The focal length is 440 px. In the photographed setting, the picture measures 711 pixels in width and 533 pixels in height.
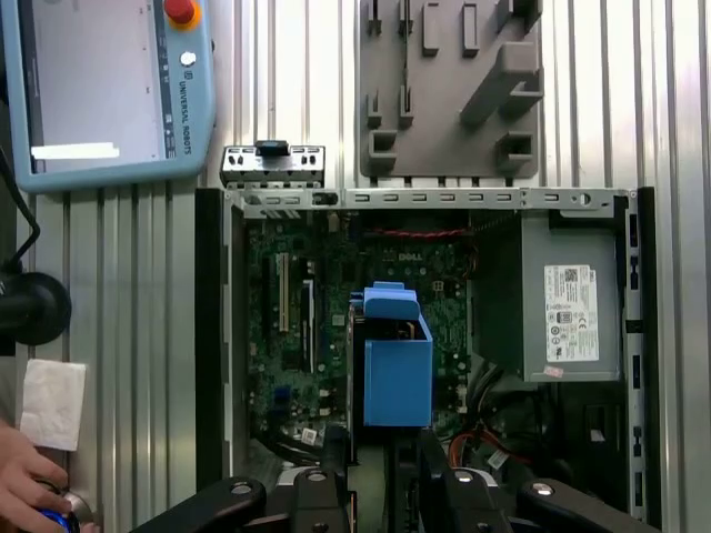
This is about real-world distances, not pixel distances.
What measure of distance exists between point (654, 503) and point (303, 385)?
1.084ft

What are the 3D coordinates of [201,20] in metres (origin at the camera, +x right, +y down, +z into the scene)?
(-0.167, -0.272, 0.471)

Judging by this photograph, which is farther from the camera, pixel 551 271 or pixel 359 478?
pixel 551 271

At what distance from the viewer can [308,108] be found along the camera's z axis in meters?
0.511

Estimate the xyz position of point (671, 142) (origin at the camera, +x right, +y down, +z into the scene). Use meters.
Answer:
(0.379, -0.155, 0.521)

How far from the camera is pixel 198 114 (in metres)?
0.468

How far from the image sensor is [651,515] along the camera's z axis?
0.339 metres

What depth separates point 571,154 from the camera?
1.698 ft

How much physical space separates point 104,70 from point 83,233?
0.604ft

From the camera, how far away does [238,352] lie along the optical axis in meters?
0.462

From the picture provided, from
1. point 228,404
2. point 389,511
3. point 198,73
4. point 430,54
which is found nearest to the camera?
point 389,511

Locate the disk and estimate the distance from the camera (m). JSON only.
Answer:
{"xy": [394, 372], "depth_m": 0.128}

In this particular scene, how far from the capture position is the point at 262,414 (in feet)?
1.582

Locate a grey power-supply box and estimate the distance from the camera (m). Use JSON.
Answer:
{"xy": [567, 307], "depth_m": 0.352}

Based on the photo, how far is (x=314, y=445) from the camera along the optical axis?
0.417m

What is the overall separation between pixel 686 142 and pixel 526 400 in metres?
0.364

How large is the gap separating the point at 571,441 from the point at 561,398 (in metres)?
0.046

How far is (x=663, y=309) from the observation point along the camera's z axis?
20.29 inches

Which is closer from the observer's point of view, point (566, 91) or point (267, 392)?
point (267, 392)

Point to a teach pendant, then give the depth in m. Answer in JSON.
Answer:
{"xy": [100, 89], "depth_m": 0.481}
